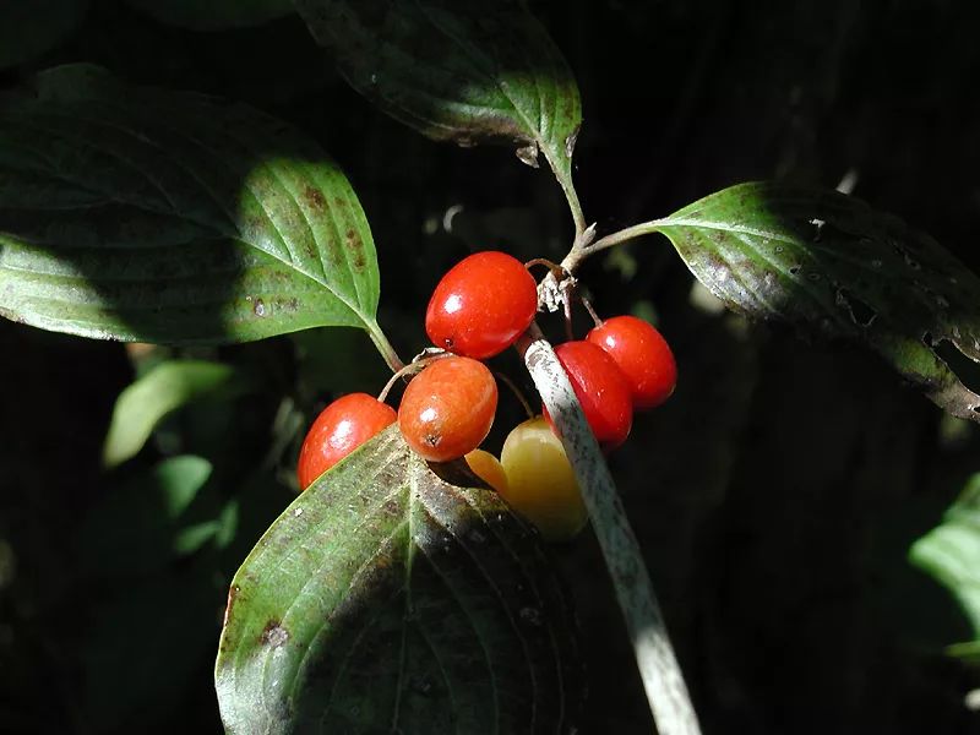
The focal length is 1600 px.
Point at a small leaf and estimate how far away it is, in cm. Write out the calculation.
Pixel: (164, 401)
Edges: (103, 447), (230, 365)
Span in the image = √((230 − 103)² + (447 − 365)²) = 151 px
Real span ≈ 2.5 cm
Depth = focal length × real span ÷ span in the image = 1600 × 2.5 ÷ 151 = 26.5 cm
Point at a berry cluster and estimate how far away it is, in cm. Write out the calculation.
Pixel: (471, 395)
Edges: (312, 424), (676, 369)
Span in the image = √((676 − 312)² + (424 − 369)²) = 368 px
Real span ≈ 4.2 cm
Depth = focal length × real span ÷ span in the image = 1600 × 4.2 ÷ 368 = 18.3 cm
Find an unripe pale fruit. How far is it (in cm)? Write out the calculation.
Pixel: (542, 482)
Edges: (518, 424), (566, 540)
Span in the image = √((566 − 518)² + (540 − 424)²) = 126 px
Real span ≈ 1.5 cm
Depth = focal length × real span ÷ span in the image = 1600 × 1.5 ÷ 126 = 19.0 cm
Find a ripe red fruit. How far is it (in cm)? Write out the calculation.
Pixel: (482, 305)
Edges: (433, 343), (526, 270)
Span in the image = √((526 − 433)² + (343 − 270)²) = 118 px
Real span ≈ 1.3 cm
Depth = focal length × real span ÷ span in the image = 1600 × 1.3 ÷ 118 = 17.6 cm
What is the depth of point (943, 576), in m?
0.290
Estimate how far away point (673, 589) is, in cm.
31.3
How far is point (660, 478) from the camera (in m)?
0.300
